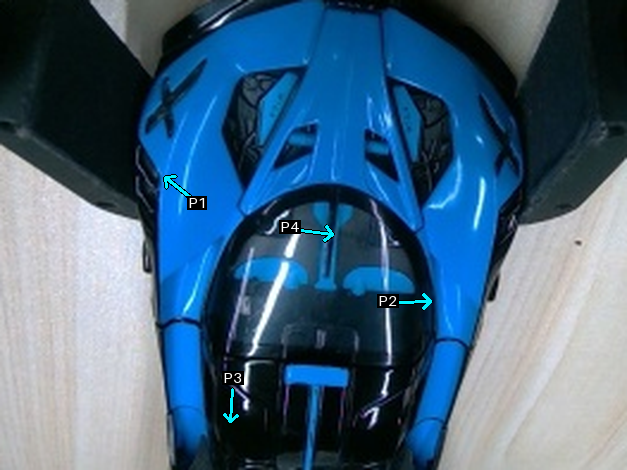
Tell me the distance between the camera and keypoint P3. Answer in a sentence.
The range from the camera to keypoint P3 is 9.6 cm.

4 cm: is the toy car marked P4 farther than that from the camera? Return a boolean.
True

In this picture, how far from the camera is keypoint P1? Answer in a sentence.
The distance from the camera to keypoint P1 is 8.0 cm.

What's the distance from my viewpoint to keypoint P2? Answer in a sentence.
The distance between the camera and keypoint P2 comes out to 8.6 cm.

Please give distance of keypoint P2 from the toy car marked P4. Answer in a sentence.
Going straight from keypoint P2 to the toy car marked P4 covers 2.1 cm.

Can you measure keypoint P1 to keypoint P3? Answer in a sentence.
The distance from keypoint P1 to keypoint P3 is 4.5 cm.

